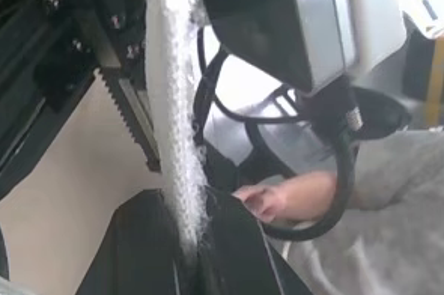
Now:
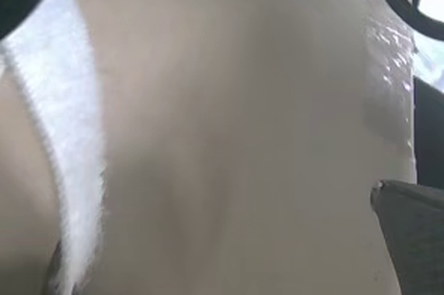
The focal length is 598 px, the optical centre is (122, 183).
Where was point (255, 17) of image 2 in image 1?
[112, 186]
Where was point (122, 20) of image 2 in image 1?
[37, 227]
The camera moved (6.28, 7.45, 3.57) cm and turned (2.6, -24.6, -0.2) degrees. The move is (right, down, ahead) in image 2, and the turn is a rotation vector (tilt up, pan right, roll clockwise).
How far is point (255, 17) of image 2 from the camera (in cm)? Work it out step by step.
Match in image 1: (112, 186)
Lens distortion: small
Corrected for the turn = (112, 186) rotated by (-2.6, 24.6, 0.2) degrees = (384, 216)
Parallax in y = 216 - 17 = 199 px
Pixels from centre = 216 - 183 = 33 px
Depth = (focal length * move down - pixels from centre * move ahead) / parallax = (598 * 7.45 - 33 * 3.57) / 199 = (4455.1 - 117.81) / 199 = 4337.29 / 199 = 21.8 cm
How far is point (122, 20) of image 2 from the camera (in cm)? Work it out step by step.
Match in image 1: (37, 227)
Lens distortion: small
Corrected for the turn = (37, 227) rotated by (-2.6, 24.6, 0.2) degrees = (299, 257)
Parallax in y = 257 - 20 = 237 px
Pixels from centre = 257 - 183 = 74 px
Depth = (focal length * move down - pixels from centre * move ahead) / parallax = (598 * 7.45 - 74 * 3.57) / 237 = (4455.1 - 264.18) / 237 = 4190.92 / 237 = 17.7 cm
